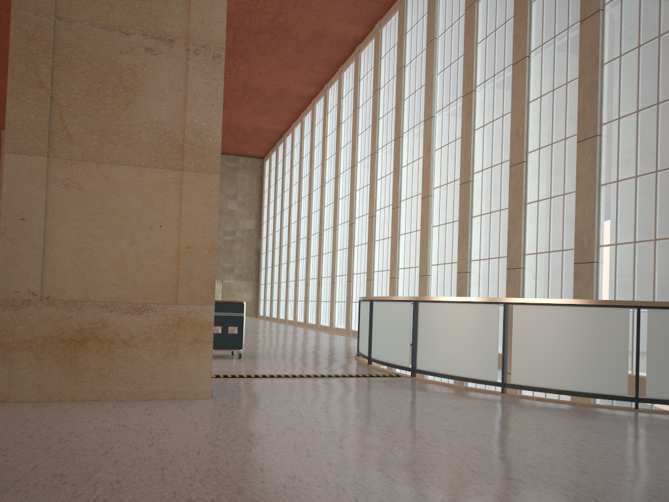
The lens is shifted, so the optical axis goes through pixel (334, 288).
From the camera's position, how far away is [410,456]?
596cm

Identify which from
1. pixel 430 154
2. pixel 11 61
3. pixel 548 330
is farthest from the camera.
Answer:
pixel 430 154

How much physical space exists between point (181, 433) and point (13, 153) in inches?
190

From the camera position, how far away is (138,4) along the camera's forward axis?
28.9ft

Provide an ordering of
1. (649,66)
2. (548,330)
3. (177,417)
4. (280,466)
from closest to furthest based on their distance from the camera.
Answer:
(280,466), (177,417), (548,330), (649,66)

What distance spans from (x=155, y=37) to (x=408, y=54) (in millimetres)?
22009

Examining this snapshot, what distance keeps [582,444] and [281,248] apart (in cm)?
4772

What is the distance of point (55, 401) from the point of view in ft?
27.3

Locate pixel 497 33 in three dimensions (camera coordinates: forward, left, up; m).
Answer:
(21.09, -5.95, 9.33)

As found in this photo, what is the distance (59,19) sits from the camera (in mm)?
8454

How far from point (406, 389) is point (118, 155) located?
6.34m

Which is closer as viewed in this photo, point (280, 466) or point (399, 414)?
point (280, 466)

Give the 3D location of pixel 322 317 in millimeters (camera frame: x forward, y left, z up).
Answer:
(40565, 848, -2039)

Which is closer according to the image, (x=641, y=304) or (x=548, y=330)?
(x=641, y=304)

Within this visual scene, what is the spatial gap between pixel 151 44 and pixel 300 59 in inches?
1214

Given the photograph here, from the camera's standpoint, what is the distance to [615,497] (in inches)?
192

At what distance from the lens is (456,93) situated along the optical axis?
77.6 feet

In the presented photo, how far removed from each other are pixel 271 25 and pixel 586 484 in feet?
109

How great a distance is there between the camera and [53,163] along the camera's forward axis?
8.40 m

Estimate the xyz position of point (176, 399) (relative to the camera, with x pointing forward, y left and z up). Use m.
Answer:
(8.83, 2.42, -1.68)

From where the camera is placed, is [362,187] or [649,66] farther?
[362,187]

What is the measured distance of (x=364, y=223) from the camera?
33.4 meters

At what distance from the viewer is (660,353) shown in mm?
9261
